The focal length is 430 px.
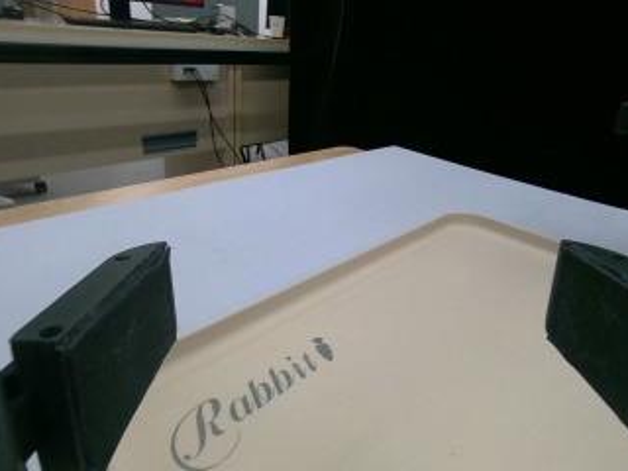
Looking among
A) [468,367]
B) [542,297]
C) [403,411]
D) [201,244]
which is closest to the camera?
[403,411]

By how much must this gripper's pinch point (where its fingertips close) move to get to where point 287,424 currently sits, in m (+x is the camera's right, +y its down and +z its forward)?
(-0.022, 0.079, 0.081)

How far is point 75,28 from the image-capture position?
108.9 centimetres

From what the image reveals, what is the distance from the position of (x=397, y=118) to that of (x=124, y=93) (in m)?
0.838

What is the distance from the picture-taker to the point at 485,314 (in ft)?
0.940

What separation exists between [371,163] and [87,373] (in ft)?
1.865

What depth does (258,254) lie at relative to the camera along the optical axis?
34.2 cm

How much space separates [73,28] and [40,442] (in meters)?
1.303

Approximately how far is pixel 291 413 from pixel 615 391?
0.151 meters

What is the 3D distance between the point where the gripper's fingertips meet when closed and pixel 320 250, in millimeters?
244

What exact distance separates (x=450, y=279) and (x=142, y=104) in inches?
51.46

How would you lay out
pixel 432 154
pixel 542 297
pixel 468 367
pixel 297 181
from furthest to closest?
pixel 432 154 → pixel 297 181 → pixel 542 297 → pixel 468 367

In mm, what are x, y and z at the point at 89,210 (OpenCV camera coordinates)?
(-205, -22, 388)

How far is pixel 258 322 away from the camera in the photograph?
25.8 cm

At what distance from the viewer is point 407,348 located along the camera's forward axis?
0.250m

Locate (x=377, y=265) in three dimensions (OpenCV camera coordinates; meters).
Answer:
(0.050, 0.024, 0.335)

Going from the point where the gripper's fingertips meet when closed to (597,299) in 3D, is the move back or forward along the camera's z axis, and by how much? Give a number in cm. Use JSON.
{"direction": "back", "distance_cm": 3.2}

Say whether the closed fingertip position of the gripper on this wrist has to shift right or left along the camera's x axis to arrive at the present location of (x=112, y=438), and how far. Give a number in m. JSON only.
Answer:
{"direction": "left", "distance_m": 0.043}

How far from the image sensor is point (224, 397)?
0.206 metres

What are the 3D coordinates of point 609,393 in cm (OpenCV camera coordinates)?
(5.6, 3.0, 7.9)

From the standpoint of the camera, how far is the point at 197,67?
141.9cm

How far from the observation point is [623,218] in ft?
1.563

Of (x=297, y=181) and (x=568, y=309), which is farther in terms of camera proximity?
(x=297, y=181)

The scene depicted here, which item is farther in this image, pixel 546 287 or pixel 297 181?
pixel 297 181

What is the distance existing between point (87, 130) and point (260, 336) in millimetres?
1288

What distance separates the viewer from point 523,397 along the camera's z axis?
22.1cm

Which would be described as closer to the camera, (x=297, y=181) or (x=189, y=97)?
(x=297, y=181)
